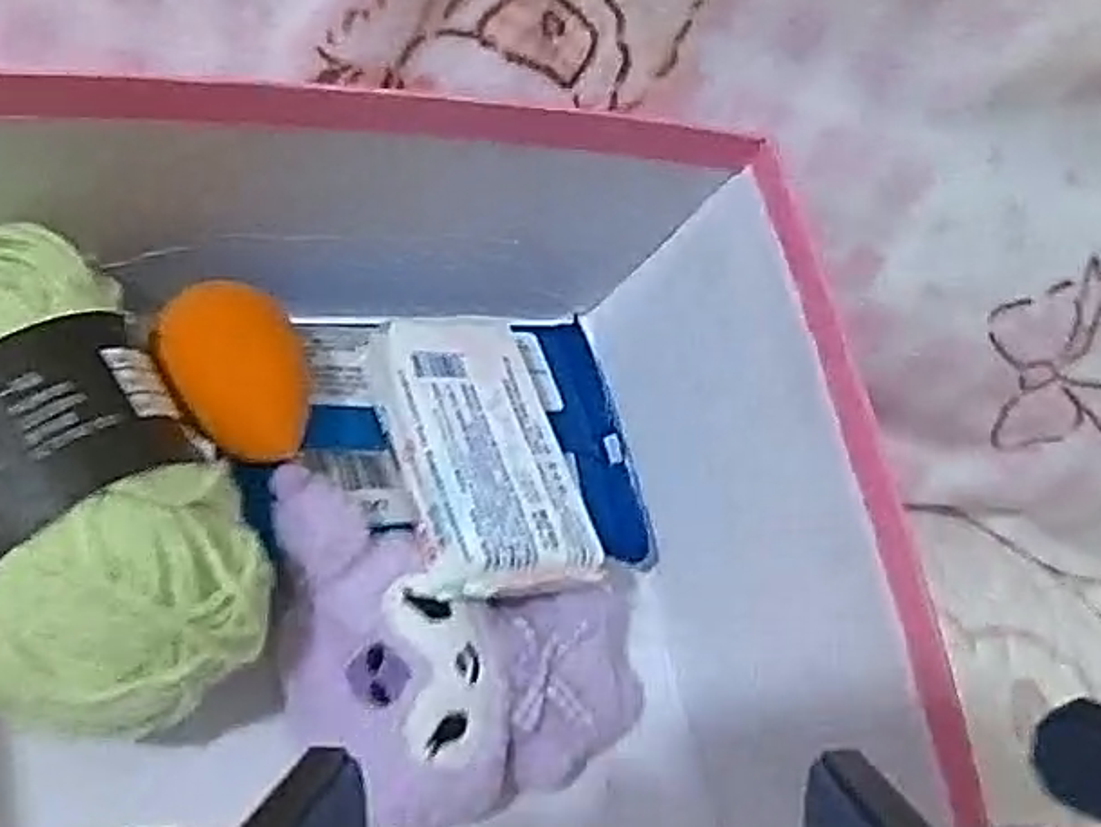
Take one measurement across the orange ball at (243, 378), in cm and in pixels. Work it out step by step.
True span ≈ 5.0 cm
Endpoints: (184, 289), (295, 456)
Span in pixels = √((295 - 184)² + (456 - 289)²) = 201 px
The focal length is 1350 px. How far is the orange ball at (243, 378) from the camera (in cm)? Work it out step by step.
Depth = focal length · true span / span in pixels = 1350 · 5.0 / 201 = 33.6 cm
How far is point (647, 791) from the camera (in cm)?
38.5
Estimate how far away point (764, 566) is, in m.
0.37
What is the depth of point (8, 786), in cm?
30.0
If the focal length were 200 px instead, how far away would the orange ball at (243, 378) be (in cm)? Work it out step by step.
Depth = focal length · true span / span in pixels = 200 · 5.0 / 201 = 5.0 cm
